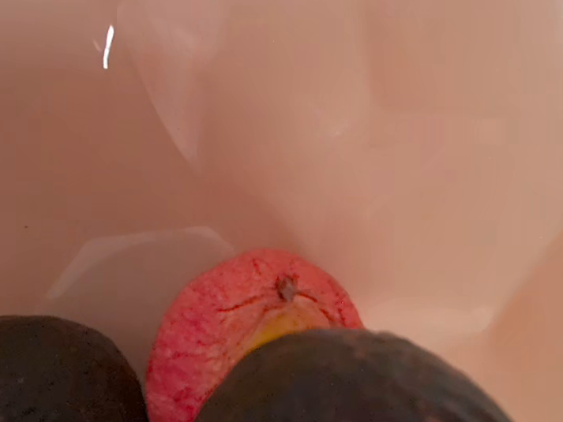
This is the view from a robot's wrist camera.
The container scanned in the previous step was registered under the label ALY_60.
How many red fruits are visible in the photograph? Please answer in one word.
One
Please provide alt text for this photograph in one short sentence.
A red and yellow fruit rests against a glossy, pale pink surface, with dark rounded shapes in the foreground.
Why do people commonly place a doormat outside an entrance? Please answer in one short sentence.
A doormat allows people to wipe dirt and moisture from their shoes before entering.
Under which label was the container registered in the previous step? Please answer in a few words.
The label ALY_60
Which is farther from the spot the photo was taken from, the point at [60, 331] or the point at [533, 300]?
the point at [533, 300]
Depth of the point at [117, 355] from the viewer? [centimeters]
12.2 cm
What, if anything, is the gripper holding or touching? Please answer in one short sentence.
Nothing is clearly being held, and it cannot be determined from this view whether the gripper is touching anything.
